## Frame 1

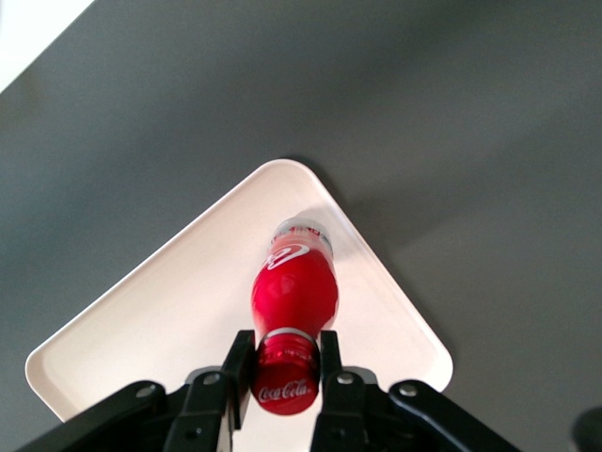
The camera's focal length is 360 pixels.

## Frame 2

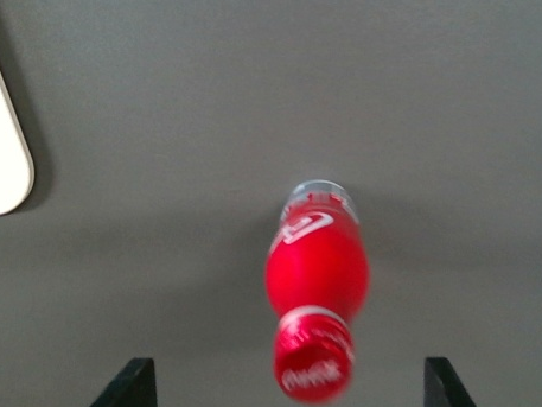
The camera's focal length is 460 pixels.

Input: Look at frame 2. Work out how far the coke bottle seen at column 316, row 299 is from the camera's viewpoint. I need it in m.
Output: Approx. 0.174 m.
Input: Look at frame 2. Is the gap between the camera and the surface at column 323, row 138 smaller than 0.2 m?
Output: No.
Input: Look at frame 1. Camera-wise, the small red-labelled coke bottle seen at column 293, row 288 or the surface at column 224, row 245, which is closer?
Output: The small red-labelled coke bottle seen at column 293, row 288.
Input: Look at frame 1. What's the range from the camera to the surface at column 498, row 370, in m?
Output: Approx. 0.327 m.
